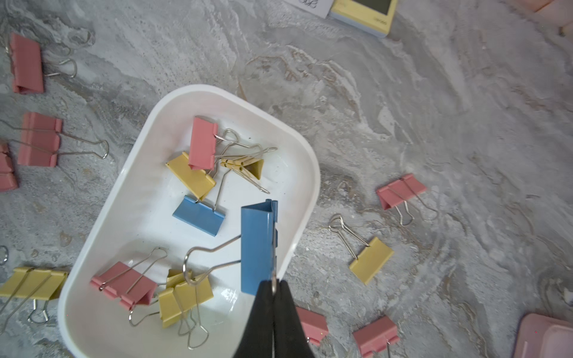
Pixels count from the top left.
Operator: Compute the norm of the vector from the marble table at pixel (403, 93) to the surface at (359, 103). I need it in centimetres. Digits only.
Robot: 6.1
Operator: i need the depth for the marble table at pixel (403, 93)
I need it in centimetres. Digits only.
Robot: 26.2
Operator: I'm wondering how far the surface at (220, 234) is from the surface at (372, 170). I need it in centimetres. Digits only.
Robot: 20.5
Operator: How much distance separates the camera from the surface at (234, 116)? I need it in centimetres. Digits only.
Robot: 22.3
